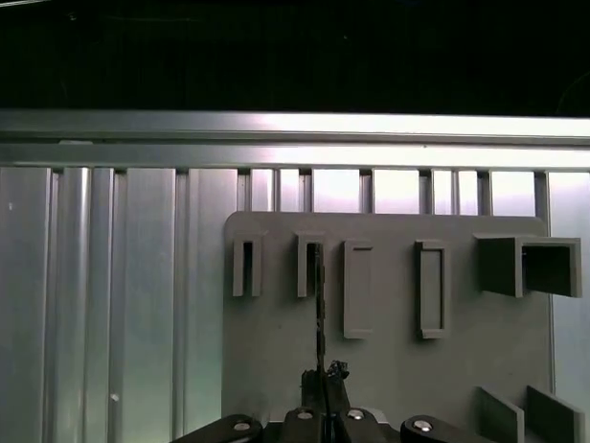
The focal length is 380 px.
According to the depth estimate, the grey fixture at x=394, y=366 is 23.4 cm from the camera.
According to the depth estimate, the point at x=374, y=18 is 106.5 cm from the camera.
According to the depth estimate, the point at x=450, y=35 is 107.3 cm from the camera.
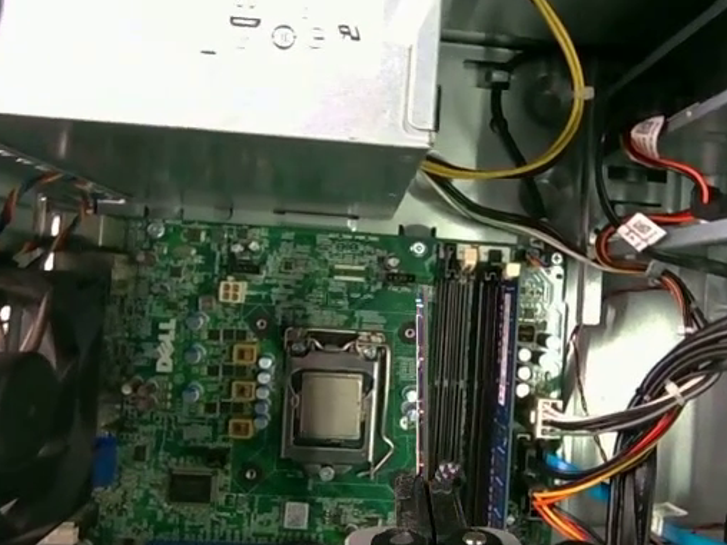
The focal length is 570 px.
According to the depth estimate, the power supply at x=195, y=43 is 15.0 cm from the camera.
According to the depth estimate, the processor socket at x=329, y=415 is 28.1 cm from the camera.
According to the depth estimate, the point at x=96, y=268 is 25.9 cm from the camera.
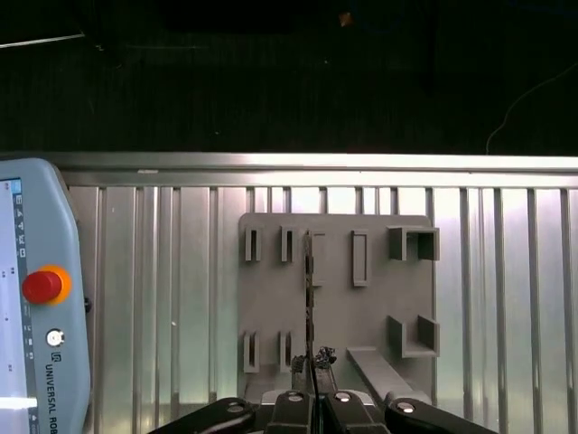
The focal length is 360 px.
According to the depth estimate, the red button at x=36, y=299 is 31.3 cm from the camera.
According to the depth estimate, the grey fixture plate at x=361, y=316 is 38.0 cm from the camera.
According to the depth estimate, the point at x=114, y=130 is 114.3 cm from the camera.
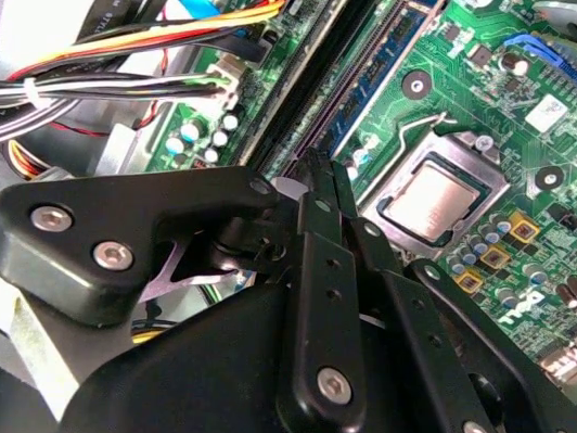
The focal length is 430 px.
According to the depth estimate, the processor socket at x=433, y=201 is 19.3 cm from the camera.
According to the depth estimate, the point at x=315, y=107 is 17.8 cm from the camera.
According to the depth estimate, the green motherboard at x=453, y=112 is 17.6 cm from the camera.
